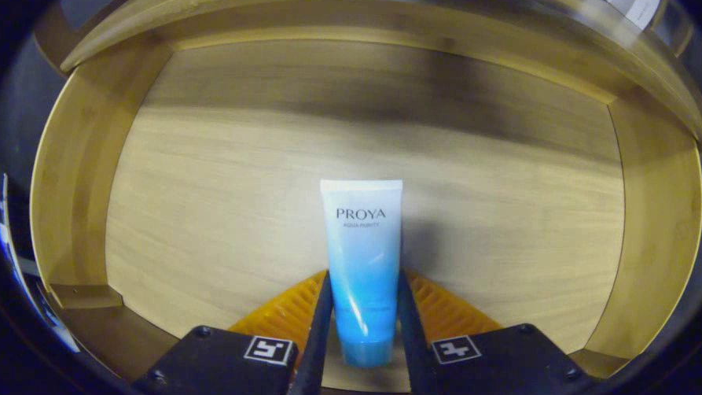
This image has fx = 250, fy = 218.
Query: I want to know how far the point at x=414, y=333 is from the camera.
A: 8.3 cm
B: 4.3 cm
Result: A
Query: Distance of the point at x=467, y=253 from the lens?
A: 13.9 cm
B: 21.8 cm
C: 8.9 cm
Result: A
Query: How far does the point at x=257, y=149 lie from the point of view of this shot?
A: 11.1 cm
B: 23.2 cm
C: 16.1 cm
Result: C
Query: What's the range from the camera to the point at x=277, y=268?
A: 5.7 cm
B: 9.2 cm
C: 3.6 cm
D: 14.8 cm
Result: D
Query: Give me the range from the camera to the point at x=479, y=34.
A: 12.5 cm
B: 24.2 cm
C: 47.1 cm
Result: A
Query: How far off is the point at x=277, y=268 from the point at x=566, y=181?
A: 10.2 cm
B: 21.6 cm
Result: B
